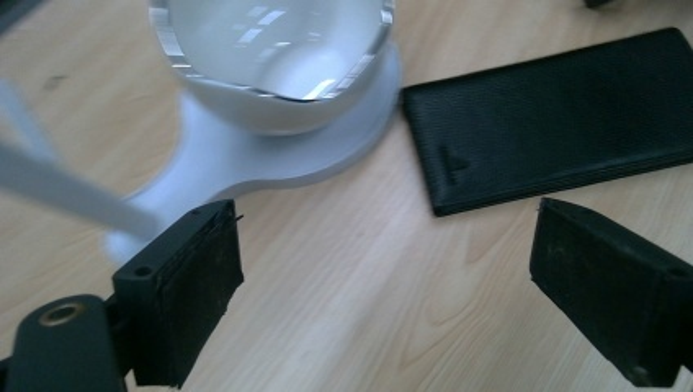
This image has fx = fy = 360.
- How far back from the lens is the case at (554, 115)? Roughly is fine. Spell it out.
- Nine inches
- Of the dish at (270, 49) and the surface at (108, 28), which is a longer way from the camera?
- The surface at (108, 28)
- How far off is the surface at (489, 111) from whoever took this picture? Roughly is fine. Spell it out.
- Nine inches
